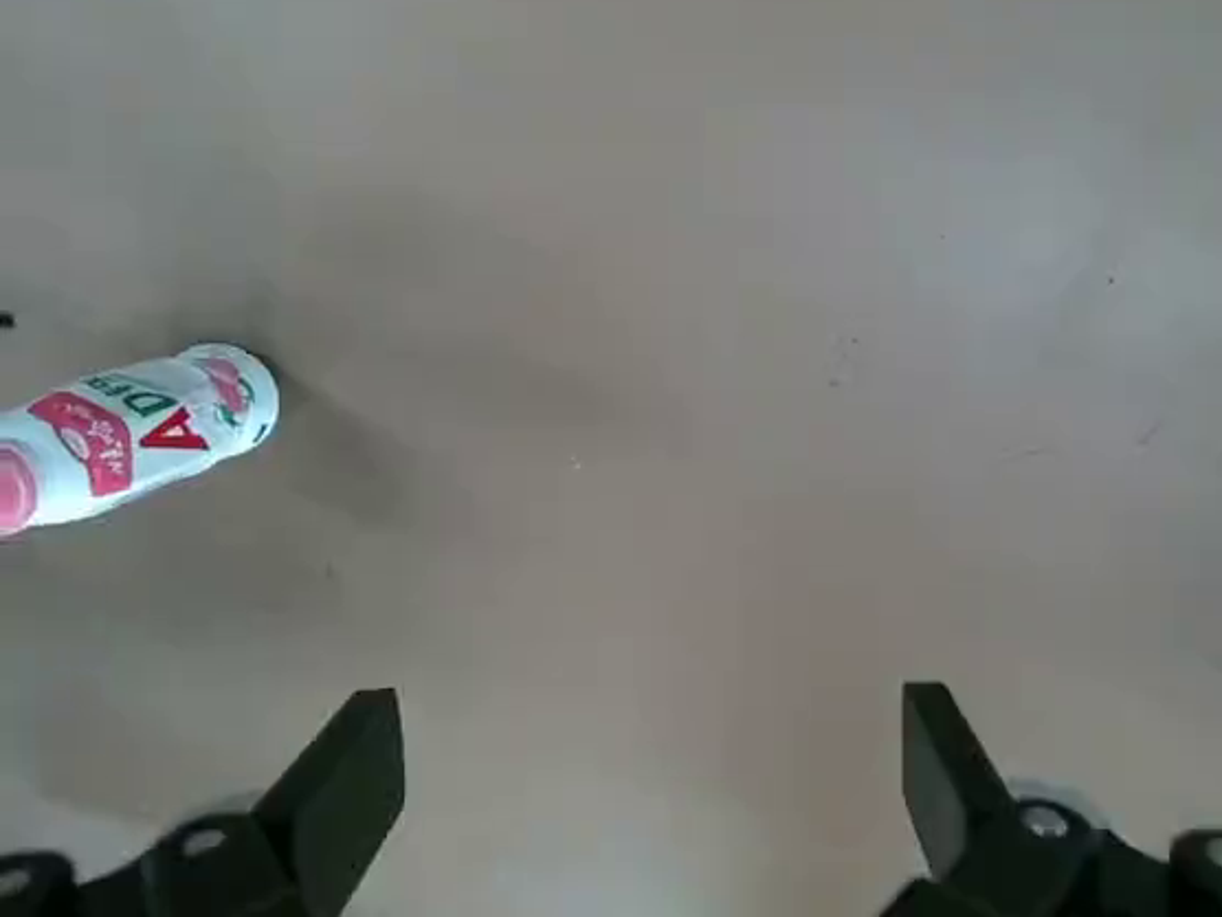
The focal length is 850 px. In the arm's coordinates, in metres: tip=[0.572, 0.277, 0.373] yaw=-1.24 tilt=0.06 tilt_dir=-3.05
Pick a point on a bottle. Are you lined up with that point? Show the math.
Bottle: at (139, 434)
Going straight down, the gripper lands at: (703, 377)
Error right in the picture: about -0.255 m
Error up in the picture: about -0.003 m
Picture right, in the arm's axes = (cos(yaw), sin(yaw)) = (cos(-1.24), sin(-1.24)) = (0.325, -0.946)
Picture up, in the arm's axes = (-sin(yaw), cos(yaw)) = (0.946, 0.325)
Move = error right * picture right + error up * picture up = -0.255 * (0.325, -0.946) + (-0.003) * (0.946, 0.325) = (-0.086, 0.240) m
Target = tip + move = (0.572, 0.277) + (-0.086, 0.240) = (0.486, 0.517) m
Distance to move = sqrt((-0.086)^2 + 0.240^2) = 0.255 m
Lined up (within 0.02 m)? 0.255 >= 0.02, so no
